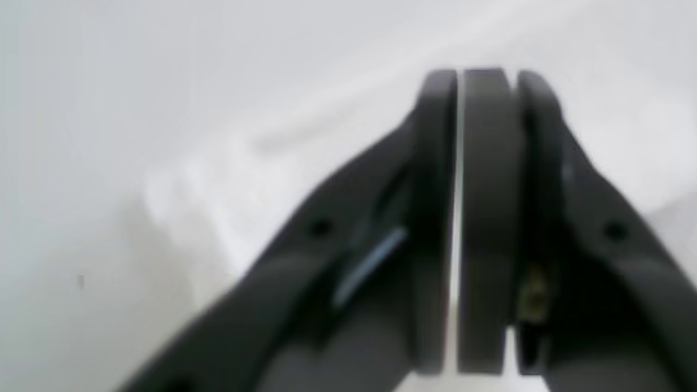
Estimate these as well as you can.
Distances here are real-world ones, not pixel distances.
**Question:** So how far is point column 310, row 379 from point column 517, row 171?
**Answer:** 38 mm

**Question:** More than 500 mm between the camera and point column 40, row 195?
**Answer:** no

**Question:** For this image, determine the depth of point column 74, row 61.
**Answer:** 234 mm

**Question:** How far does the camera sit from point column 329, row 104?
**Answer:** 202 mm

